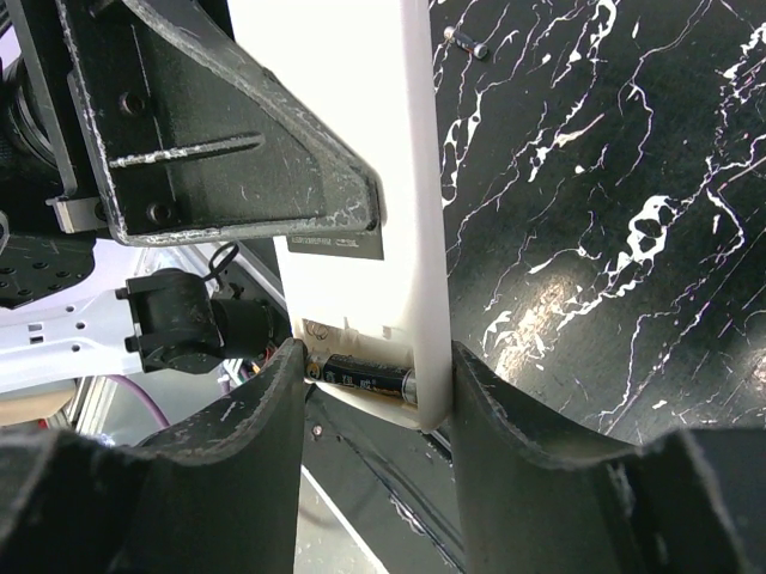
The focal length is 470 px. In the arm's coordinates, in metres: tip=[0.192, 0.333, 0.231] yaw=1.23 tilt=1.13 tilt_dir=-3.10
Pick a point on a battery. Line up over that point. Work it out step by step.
Battery: pixel (365, 380)
Where the gripper would land: (382, 353)
Offset right in the picture ≈ 0.010 m (measured parallel to the ground, though from here the point appears left of the landing spot)
Offset up in the picture ≈ -0.007 m
Picture right, in the arm's axes = (cos(yaw), sin(yaw)) = (cos(1.23), sin(1.23)) = (0.334, 0.942)
Picture up, in the arm's axes = (-sin(yaw), cos(yaw)) = (-0.942, 0.334)
Move = offset right · picture right + offset up · picture up = 0.010 · (0.334, 0.942) + (-0.007) · (-0.942, 0.334) = (0.010, 0.007) m
Target = tip + move = (0.192, 0.333) + (0.010, 0.007) = (0.202, 0.340) m
Distance to move = √(0.010² + 0.007²) = 0.012 m
Already lined up (within 0.02 m)? 0.012 < 0.02, so yes
